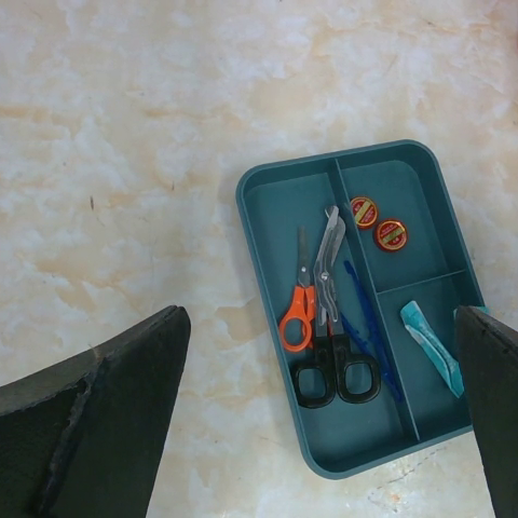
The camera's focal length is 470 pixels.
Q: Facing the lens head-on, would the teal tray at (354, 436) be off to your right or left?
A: left
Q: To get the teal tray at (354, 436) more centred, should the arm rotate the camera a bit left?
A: no
